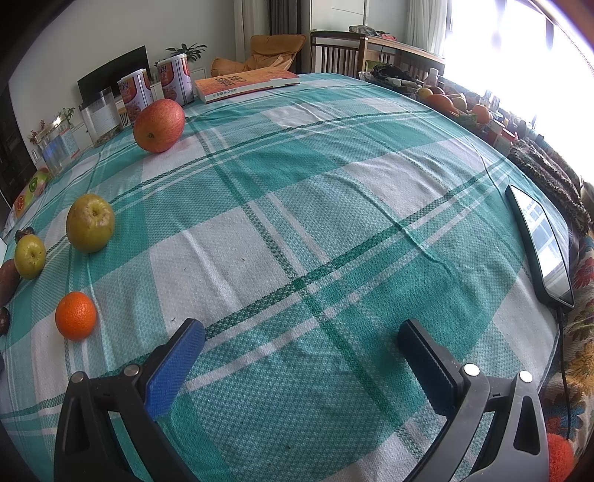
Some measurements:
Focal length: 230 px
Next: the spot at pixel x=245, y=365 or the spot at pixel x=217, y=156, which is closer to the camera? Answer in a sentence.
The spot at pixel x=245, y=365 sits closer.
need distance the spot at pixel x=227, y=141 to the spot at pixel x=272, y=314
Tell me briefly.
204 millimeters
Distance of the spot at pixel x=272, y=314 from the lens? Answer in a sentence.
It's roughly 113 millimeters from the lens.
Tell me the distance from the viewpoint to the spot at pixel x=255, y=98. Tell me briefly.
329 millimeters from the camera.
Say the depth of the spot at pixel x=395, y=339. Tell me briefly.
104 millimeters, roughly.
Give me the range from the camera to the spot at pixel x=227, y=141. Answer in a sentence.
That's 223 millimeters.
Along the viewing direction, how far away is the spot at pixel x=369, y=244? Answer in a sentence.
It's 139 millimeters away.
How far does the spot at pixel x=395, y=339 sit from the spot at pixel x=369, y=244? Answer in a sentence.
My estimate is 61 millimeters.
